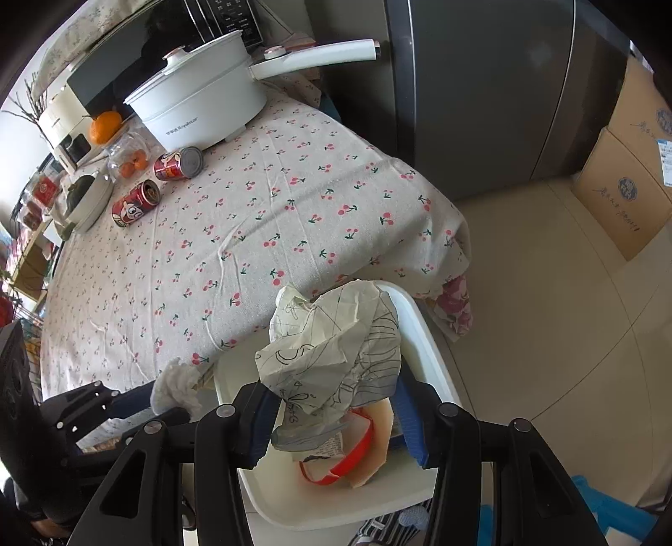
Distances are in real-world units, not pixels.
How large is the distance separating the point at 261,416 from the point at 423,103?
0.434 meters

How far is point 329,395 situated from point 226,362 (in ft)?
0.669

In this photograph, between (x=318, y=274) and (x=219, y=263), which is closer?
(x=318, y=274)

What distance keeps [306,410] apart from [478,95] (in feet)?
1.636

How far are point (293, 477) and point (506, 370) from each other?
17.02 inches

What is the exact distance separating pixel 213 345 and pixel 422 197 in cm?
23.7

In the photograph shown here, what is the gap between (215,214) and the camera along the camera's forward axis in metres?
0.279

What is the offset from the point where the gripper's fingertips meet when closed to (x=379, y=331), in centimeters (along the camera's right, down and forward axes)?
(1.5, -2.3, -3.3)

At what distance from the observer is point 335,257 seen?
0.216 meters

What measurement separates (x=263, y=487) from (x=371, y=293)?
0.246 metres

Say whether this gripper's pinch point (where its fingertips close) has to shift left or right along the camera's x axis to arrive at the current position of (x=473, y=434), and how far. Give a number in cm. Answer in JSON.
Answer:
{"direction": "right", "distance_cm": 4.0}

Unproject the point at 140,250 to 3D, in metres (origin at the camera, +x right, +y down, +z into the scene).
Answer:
(-0.291, -0.066, 0.296)

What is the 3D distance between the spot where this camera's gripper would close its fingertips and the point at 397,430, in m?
0.186

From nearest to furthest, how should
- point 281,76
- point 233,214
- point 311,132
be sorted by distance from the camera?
point 233,214, point 311,132, point 281,76

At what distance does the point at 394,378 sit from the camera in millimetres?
99

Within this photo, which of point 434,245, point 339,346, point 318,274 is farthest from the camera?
point 434,245

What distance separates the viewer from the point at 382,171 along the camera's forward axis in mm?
246

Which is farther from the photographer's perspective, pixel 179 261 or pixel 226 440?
pixel 179 261

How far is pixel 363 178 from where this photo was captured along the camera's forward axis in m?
0.247

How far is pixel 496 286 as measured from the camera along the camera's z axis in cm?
49.0

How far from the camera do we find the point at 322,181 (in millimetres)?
250

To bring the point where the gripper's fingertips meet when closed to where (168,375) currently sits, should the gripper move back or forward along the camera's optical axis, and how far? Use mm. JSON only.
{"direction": "forward", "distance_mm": 20}

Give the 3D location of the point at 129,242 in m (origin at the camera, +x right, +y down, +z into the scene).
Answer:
(-0.337, -0.086, 0.314)

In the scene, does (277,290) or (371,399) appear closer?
(371,399)

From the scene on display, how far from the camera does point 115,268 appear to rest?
0.971ft

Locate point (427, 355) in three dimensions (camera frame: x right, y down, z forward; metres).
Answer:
(0.084, 0.056, 0.228)

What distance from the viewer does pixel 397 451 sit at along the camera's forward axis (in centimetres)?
27.9
